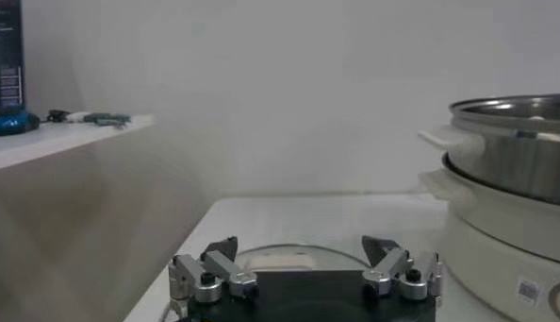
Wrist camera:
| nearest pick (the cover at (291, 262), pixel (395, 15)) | The cover at (291, 262). |
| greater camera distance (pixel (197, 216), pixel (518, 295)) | Pixel (197, 216). |
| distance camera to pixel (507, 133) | 28.6 centimetres. |
